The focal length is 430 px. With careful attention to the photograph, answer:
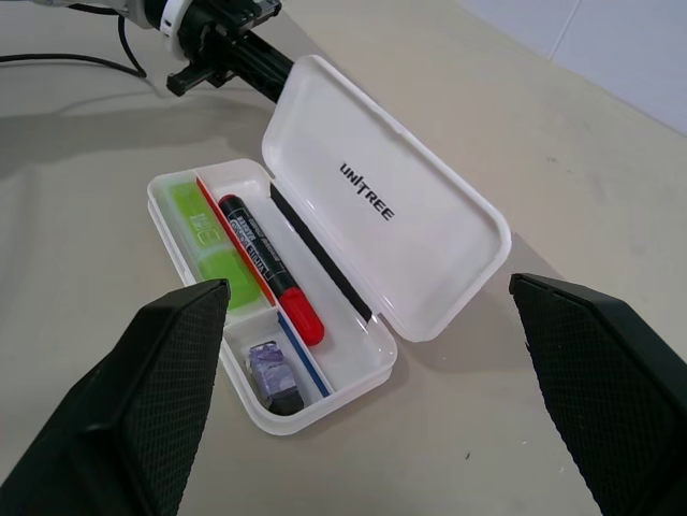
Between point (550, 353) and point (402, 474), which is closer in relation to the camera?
point (550, 353)

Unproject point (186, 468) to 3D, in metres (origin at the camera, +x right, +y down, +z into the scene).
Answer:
(-0.027, 0.038, 0.075)

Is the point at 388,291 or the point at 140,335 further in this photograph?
the point at 388,291

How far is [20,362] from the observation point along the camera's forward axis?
0.219 m

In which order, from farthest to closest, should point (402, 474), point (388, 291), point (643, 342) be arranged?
point (388, 291) > point (402, 474) > point (643, 342)

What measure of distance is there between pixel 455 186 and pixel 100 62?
1.271ft

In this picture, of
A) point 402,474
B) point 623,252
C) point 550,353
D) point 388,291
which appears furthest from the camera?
point 623,252

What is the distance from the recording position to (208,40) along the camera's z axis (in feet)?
1.032

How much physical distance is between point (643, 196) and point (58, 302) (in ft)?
1.697

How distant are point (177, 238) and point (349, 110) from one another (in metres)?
0.144

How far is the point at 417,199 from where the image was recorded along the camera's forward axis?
9.72 inches

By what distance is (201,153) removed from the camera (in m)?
0.360

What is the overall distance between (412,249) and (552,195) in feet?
0.745

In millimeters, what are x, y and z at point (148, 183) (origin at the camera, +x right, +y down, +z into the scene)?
(-147, -58, 326)

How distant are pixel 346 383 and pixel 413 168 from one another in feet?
0.424

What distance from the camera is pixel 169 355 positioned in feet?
0.225

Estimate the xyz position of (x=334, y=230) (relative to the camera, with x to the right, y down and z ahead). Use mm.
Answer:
(-3, -19, 300)

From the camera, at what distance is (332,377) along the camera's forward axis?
0.787 ft

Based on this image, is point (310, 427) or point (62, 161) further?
point (62, 161)

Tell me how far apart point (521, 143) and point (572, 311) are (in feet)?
1.442

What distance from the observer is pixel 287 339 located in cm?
25.3

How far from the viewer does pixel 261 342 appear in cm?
25.1

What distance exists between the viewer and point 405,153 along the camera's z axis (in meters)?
0.249
